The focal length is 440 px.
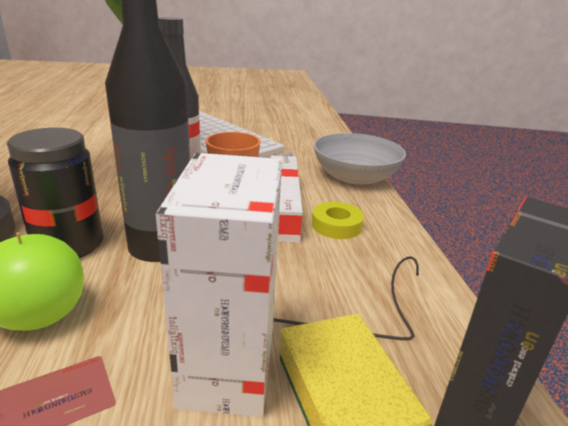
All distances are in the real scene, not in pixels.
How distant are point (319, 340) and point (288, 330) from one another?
26 millimetres

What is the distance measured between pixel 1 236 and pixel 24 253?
169 mm

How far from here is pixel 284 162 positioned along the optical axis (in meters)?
0.642

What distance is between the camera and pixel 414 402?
301 mm

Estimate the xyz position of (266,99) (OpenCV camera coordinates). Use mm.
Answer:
(-44, -289, 1123)

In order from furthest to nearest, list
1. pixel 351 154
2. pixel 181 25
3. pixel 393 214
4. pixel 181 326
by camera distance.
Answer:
pixel 351 154, pixel 393 214, pixel 181 25, pixel 181 326

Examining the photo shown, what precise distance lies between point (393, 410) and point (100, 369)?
0.746ft

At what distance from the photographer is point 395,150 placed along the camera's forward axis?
72.4 cm

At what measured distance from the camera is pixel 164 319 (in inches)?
16.00

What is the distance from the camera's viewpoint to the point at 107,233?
1.733 feet

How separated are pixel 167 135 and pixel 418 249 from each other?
322 millimetres

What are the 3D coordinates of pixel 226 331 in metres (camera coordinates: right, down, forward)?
(-0.037, 0.076, 0.284)

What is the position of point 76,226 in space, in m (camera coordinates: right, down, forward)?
(-0.217, 0.014, 0.459)

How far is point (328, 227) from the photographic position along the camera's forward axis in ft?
1.781

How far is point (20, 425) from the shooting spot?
1.002ft

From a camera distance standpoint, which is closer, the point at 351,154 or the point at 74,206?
the point at 74,206

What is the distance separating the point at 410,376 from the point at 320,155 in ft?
1.254

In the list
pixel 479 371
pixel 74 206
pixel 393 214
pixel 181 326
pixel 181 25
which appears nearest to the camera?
pixel 479 371

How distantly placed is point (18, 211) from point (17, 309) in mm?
266

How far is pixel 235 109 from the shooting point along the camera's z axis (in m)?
1.027

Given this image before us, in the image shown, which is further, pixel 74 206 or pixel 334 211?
pixel 334 211

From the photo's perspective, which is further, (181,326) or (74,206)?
(74,206)

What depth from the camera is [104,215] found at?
1.858ft
